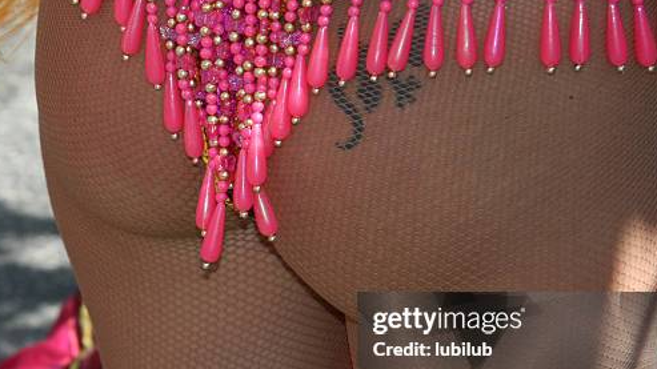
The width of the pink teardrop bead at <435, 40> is 1 cm.
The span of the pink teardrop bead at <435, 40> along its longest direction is 4 cm.
